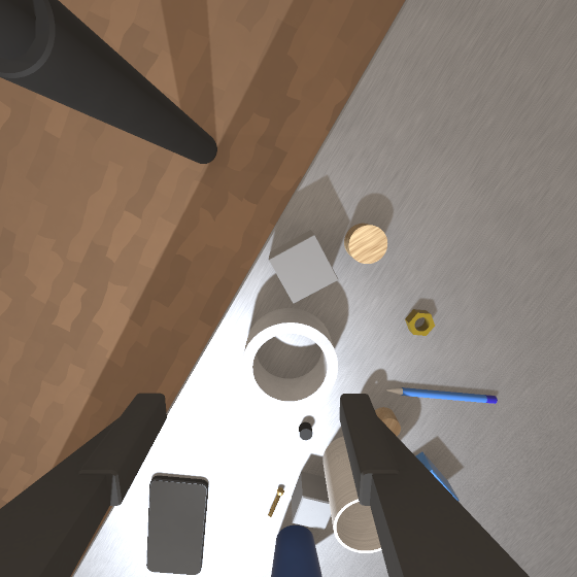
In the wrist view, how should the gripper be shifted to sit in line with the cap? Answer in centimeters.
Right 3.2 cm and down 20.8 cm.

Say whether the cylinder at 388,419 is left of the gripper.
No.

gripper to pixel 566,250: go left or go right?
Right.

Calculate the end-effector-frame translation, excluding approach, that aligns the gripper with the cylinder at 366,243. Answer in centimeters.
Right 8.9 cm and up 1.6 cm.

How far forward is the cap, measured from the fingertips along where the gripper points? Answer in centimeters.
About 26.6 cm.

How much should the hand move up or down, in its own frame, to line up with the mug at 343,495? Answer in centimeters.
Down 23.2 cm.

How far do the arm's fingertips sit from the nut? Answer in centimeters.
About 33.0 cm.

